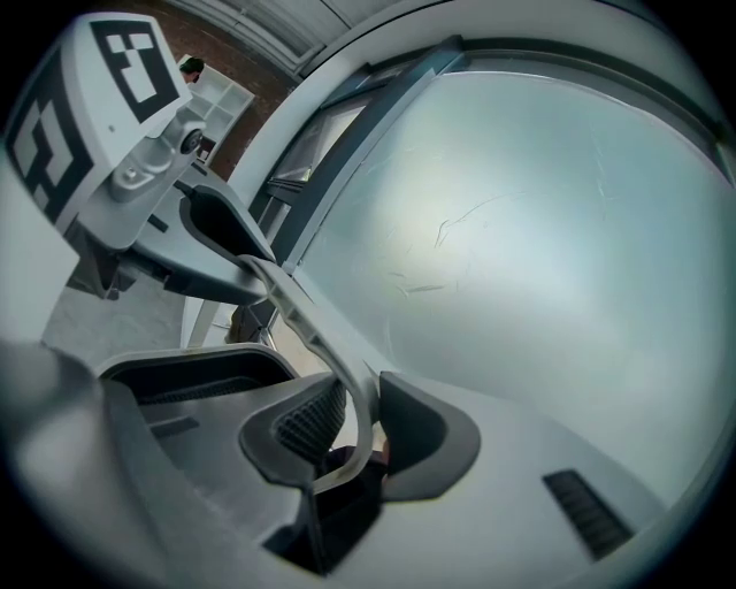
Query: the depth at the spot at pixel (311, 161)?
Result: Approximately 122.0 cm
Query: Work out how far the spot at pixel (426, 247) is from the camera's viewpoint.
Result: Approximately 39.9 cm
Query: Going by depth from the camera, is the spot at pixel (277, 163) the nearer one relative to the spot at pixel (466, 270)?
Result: No
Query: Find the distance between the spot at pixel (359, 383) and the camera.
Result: Approximately 9.0 cm
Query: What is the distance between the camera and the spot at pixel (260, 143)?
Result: Approximately 97.5 cm
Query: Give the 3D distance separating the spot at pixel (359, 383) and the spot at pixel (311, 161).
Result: Approximately 165.1 cm
